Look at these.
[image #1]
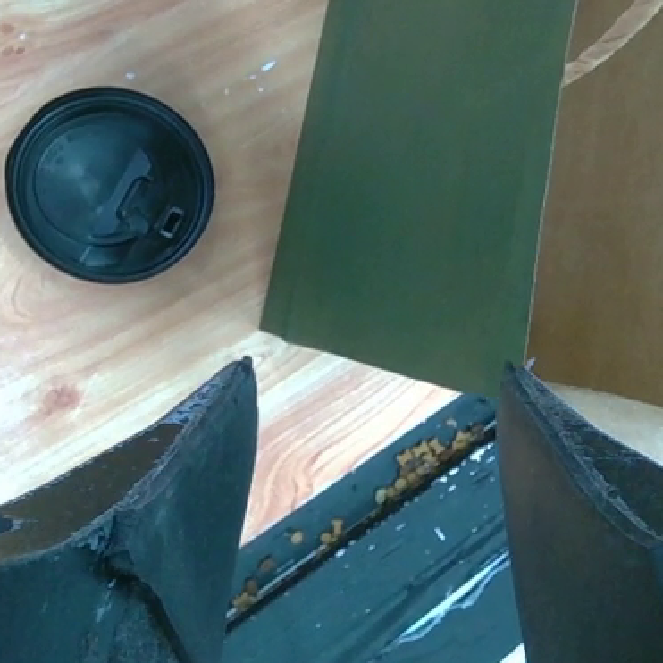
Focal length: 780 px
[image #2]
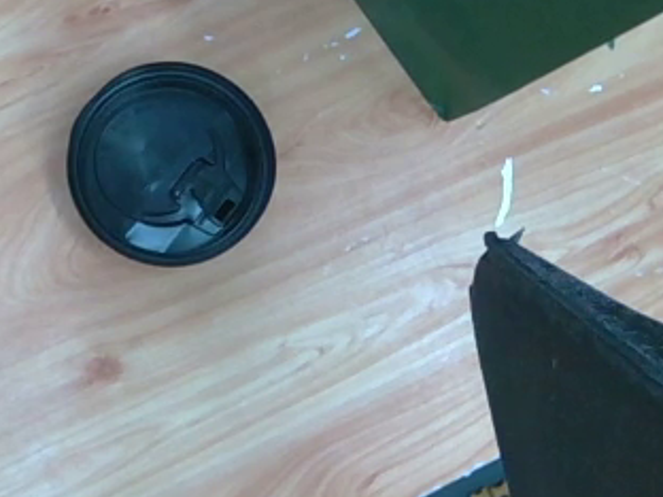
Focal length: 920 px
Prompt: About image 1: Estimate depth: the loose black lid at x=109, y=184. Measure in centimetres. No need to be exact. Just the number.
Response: 37

